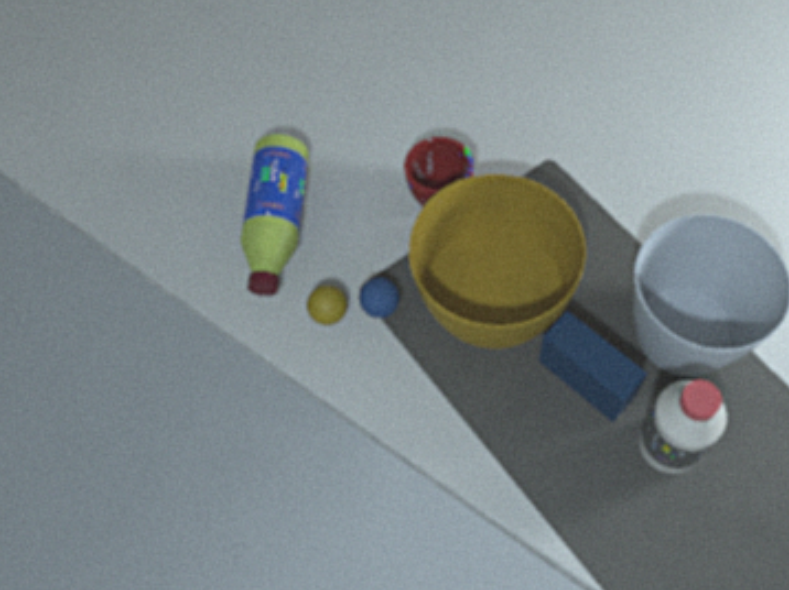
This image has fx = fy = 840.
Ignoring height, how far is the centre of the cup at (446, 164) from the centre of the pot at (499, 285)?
about 12.2cm

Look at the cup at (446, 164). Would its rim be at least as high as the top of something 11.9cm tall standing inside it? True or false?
false

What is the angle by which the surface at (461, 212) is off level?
about 79 deg

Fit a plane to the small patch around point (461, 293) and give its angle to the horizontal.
about 0 deg

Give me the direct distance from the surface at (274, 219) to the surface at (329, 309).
about 10.7cm

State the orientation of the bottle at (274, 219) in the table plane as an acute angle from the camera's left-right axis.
about 87 deg

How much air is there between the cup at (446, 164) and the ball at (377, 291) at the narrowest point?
about 9.0cm

